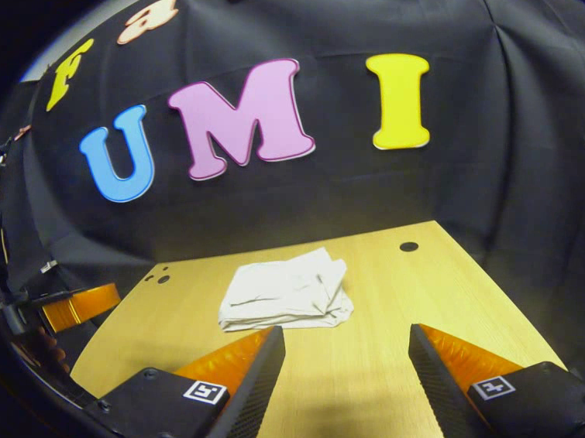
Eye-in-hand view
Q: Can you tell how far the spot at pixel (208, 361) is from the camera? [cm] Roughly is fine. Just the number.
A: 10
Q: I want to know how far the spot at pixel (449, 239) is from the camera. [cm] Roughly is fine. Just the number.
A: 61
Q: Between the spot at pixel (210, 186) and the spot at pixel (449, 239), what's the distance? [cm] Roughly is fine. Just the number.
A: 71
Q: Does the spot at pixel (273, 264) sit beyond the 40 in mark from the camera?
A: No.
